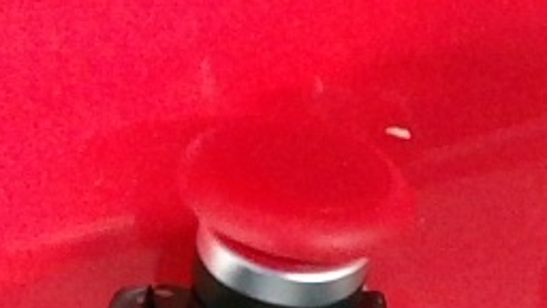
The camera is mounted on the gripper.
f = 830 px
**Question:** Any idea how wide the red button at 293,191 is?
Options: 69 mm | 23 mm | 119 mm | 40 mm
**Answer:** 40 mm

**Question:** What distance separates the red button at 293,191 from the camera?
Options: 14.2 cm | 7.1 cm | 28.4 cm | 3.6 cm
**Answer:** 14.2 cm

